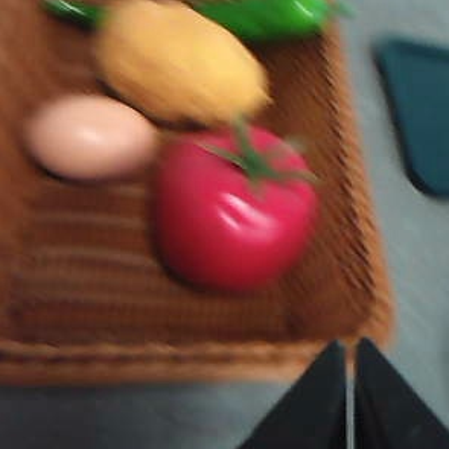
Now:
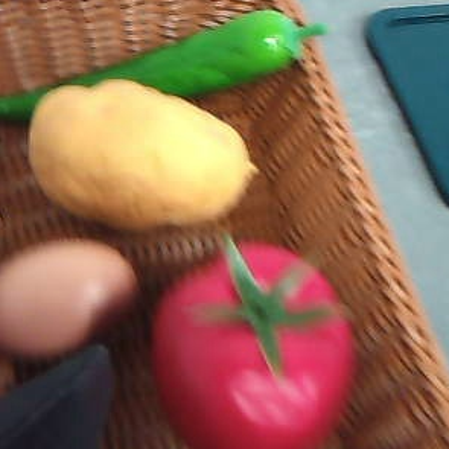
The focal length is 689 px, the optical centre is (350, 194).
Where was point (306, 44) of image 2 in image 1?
[329, 18]
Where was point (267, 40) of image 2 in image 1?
[299, 5]
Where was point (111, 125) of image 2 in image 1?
[169, 27]
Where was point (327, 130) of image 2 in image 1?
[330, 79]
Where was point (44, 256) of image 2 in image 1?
[96, 102]
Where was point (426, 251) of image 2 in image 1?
[387, 209]
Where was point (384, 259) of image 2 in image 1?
[353, 172]
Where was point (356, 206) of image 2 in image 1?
[339, 132]
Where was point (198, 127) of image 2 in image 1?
[232, 47]
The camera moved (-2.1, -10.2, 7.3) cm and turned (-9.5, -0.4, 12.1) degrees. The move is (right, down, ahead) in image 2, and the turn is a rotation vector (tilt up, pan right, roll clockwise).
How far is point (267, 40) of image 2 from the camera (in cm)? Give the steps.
Same point in image 1: (299, 5)
Lens distortion: small
Without the rotation = (299, 5) rotated by (9.5, 0.4, -12.1) degrees = (248, -108)
Disparity in y = -108 − 40 = -148 px
Pixels from centre = -108 − 194 = -302 px
Depth = (focal length × move down − pixels from centre × move ahead) / disparity = (689 × (-10.2) − (-302) × 7.3) / (-148) = (-7027.8 − (-2204.6)) / (-148) = -4823.2 / (-148) = 32.6 cm
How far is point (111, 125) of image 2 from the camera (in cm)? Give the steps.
Same point in image 1: (169, 27)
Lens distortion: small
Without the rotation = (169, 27) rotated by (9.5, 0.4, -12.1) degrees = (120, -54)
Disparity in y = -54 − 125 = -179 px
Pixels from centre = -54 − 194 = -248 px
Depth = (focal length × move down − pixels from centre × move ahead) / disparity = (689 × (-10.2) − (-248) × 7.3) / (-179) = (-7027.8 − (-1810.4)) / (-179) = -5217.4 / (-179) = 29.1 cm
